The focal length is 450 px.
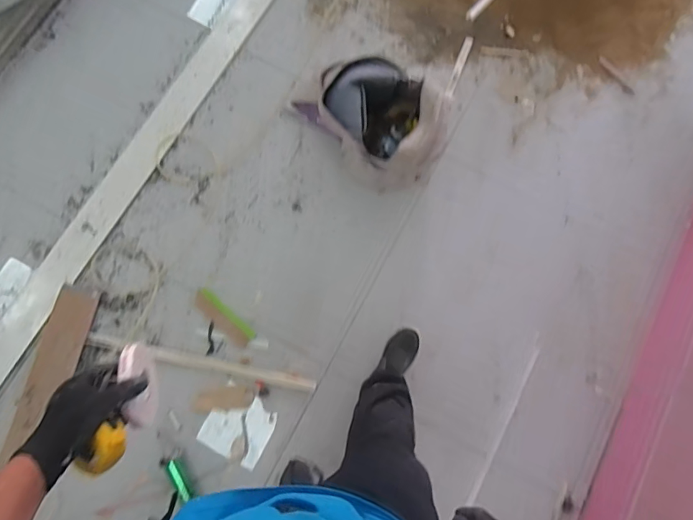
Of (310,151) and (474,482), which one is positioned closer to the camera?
(474,482)

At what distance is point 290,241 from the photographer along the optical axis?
1376 mm

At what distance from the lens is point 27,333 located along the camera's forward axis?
4.104ft

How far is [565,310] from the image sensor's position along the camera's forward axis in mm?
1336

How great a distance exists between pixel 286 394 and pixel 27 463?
880mm

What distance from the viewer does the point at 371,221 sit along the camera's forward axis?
1.394 m

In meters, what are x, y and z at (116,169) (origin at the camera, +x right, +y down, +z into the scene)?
(-0.697, -0.274, 1.362)

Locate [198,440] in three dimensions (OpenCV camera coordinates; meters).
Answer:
(-0.402, 0.490, 1.226)

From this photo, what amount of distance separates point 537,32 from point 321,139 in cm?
74.9

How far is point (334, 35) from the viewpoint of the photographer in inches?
56.37

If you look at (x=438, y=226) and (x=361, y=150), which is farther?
(x=438, y=226)

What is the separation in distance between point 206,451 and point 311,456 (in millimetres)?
286

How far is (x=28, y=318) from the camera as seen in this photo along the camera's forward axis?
1257 millimetres

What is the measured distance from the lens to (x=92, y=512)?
116.7 cm

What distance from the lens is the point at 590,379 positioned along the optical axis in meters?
1.303

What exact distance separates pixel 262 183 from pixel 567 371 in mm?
1061

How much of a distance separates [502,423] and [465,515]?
2.318 ft

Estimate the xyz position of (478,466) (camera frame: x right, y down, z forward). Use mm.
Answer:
(367, 573, 1251)

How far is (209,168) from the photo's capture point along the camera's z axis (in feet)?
4.559

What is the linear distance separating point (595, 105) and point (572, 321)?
0.672 meters

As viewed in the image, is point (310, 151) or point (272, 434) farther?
point (310, 151)
